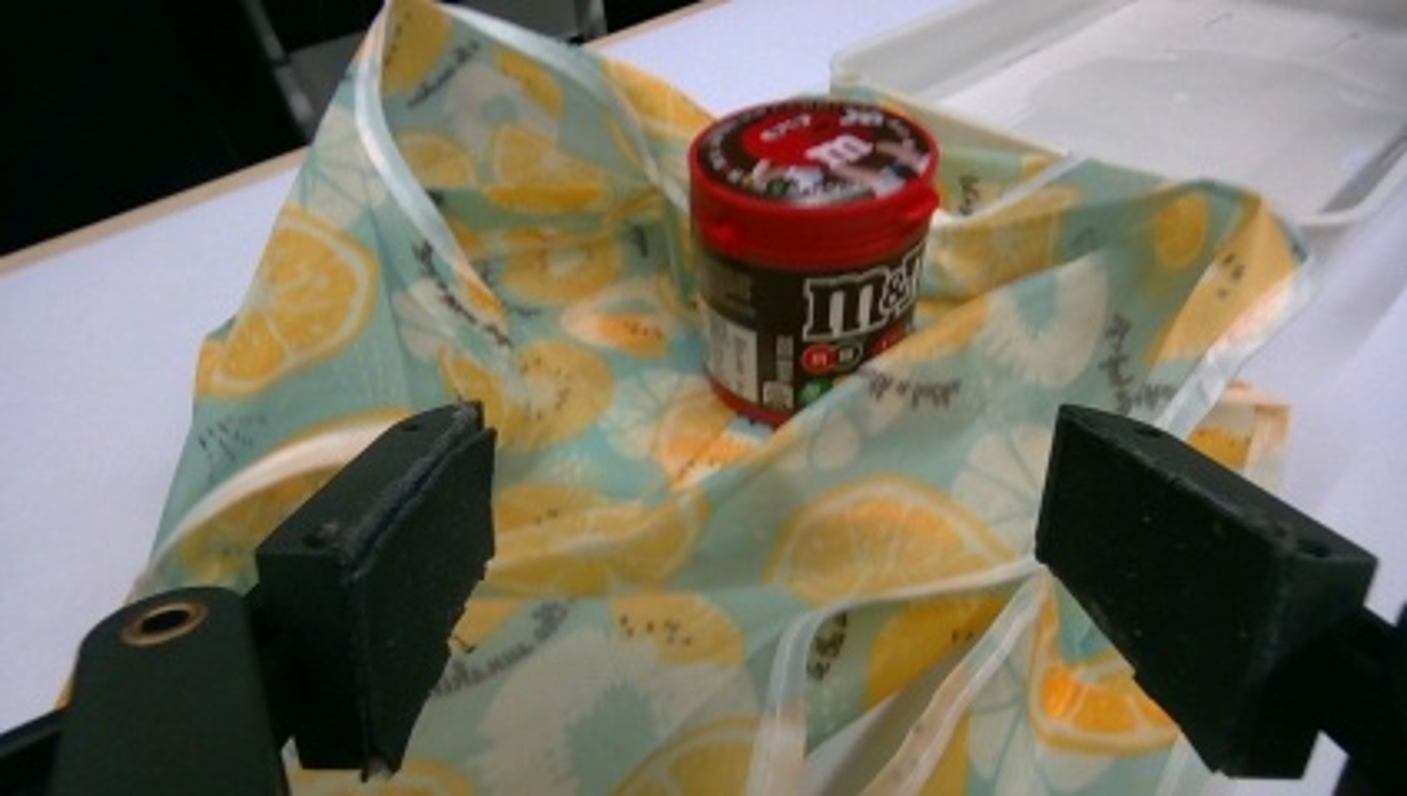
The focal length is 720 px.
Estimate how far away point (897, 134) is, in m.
0.185
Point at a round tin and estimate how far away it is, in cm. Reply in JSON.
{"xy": [814, 197], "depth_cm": 16.6}
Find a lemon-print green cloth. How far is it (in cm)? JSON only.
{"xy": [764, 588], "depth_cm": 14.6}
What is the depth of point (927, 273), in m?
0.242
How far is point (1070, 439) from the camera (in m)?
0.091
